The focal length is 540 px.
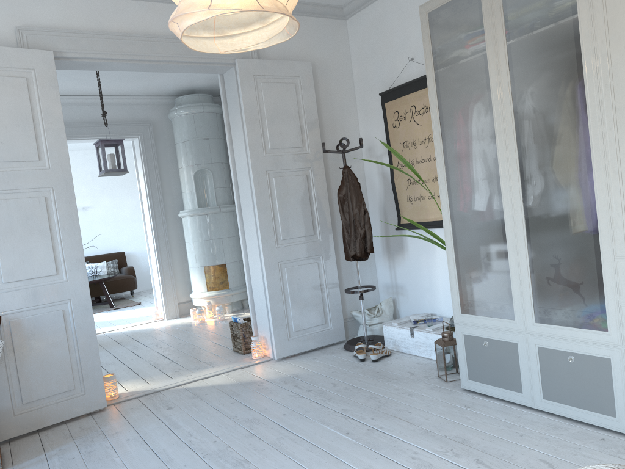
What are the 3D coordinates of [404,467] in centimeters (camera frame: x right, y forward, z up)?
(39, 230, -95)

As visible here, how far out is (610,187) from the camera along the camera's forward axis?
7.33 ft

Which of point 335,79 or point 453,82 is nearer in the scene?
point 335,79

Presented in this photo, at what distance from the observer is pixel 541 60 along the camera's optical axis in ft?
17.1

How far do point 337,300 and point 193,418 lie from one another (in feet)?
5.59

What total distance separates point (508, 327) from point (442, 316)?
146 cm

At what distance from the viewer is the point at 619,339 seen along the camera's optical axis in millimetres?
2288

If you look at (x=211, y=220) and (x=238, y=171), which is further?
(x=211, y=220)

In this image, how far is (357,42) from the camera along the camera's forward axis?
4637 mm

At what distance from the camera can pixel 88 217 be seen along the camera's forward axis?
10165 millimetres

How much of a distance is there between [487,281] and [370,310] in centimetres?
129

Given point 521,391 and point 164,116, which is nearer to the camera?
point 521,391

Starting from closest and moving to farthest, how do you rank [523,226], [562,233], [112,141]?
1. [523,226]
2. [562,233]
3. [112,141]

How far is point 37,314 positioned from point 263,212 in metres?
1.71

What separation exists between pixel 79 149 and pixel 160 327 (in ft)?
17.1

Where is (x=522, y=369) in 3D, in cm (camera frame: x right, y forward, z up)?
(106, 274, -63)

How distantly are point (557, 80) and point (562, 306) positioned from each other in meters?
2.17

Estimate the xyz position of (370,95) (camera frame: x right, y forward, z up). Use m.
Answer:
(0.49, 4.60, 1.27)

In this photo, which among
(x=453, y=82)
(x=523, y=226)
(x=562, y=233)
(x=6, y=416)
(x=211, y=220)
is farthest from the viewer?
(x=211, y=220)

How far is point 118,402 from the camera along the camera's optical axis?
3.70m

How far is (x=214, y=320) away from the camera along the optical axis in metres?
6.37

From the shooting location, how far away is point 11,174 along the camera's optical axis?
3263 millimetres

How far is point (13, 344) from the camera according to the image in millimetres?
3237
